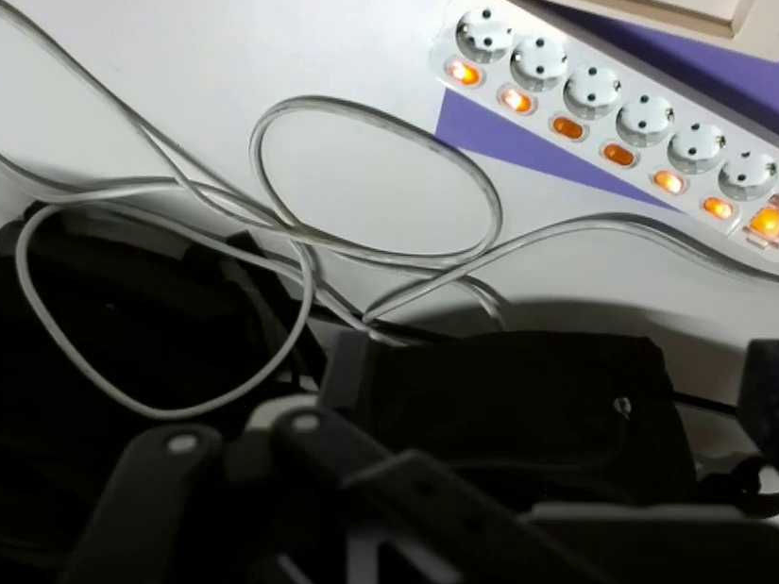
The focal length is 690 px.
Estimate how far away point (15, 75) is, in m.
0.601
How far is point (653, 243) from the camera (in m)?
0.579
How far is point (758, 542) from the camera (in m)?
0.092
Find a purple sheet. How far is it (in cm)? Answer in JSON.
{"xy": [771, 91], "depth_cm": 49.1}
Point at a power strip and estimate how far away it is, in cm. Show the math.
Location: (579, 91)
Edge pixels: (612, 172), (665, 75)
Apparent size = sqrt((665 - 612)^2 + (172 - 75)^2) = 111 px
Actual size ≈ 7.5 cm
Distance = focal length * actual size / apparent size = 690 * 7.5 / 111 = 46.6 cm
